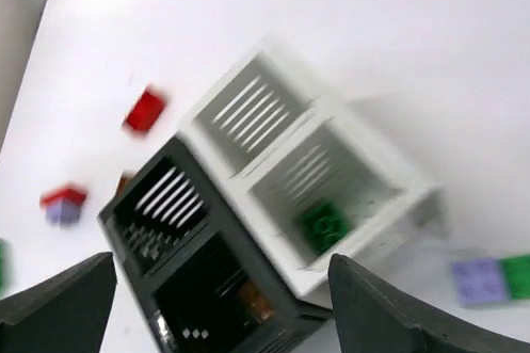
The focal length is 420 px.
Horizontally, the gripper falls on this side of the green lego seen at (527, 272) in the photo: left
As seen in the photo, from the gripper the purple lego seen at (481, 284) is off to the right.
